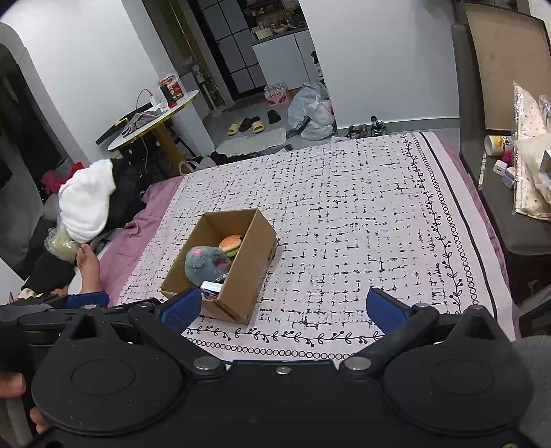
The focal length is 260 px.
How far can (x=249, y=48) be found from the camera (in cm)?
278.6

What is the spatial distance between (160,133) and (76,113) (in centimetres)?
89.7

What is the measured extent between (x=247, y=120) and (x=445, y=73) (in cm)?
183.3

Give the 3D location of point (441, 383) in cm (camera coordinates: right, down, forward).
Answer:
(3.6, 3.6, 4.3)

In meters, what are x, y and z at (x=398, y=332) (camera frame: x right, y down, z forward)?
(0.036, 0.033, 0.070)

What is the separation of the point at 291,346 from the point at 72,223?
100.5cm

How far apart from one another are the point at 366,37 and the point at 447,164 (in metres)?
1.167

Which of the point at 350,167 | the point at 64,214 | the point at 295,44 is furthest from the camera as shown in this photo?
the point at 295,44

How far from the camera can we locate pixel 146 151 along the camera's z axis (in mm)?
1507

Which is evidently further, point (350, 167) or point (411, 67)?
point (411, 67)

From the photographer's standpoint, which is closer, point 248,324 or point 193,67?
point 248,324

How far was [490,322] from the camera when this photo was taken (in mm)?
63

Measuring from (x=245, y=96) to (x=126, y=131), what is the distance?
2.724 meters

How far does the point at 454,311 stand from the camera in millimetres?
322

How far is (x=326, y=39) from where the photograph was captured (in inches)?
48.90

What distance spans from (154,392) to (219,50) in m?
3.825

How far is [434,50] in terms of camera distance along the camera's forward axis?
1098 mm

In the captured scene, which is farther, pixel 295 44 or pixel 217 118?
pixel 217 118

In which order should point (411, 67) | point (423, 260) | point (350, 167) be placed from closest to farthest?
point (423, 260) → point (350, 167) → point (411, 67)

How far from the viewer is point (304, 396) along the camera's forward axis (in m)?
0.046

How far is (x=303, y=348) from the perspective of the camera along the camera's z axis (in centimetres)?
38.3

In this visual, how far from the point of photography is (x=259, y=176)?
0.807 m

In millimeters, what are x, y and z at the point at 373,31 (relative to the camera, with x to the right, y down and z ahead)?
(537, -1164, 1135)
